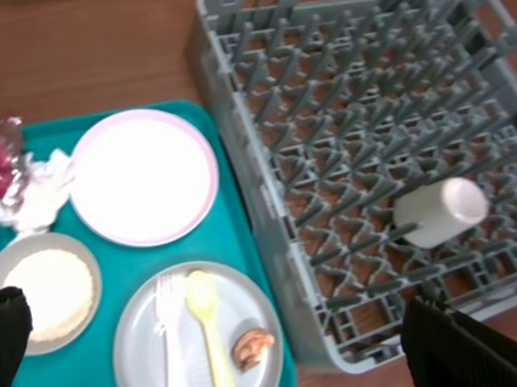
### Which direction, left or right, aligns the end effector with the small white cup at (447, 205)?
Right.

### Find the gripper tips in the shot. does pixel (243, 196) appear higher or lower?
Higher.

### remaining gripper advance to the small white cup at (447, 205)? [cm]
30.9 cm.

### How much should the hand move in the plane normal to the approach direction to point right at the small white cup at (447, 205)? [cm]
Right: 25.9 cm, down: 15.9 cm.

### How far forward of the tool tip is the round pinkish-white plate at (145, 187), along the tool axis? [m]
0.375 m.

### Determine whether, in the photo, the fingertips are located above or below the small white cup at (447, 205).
Below.

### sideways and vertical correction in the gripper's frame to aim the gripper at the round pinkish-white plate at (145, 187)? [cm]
Left: 9.3 cm, down: 17.2 cm.

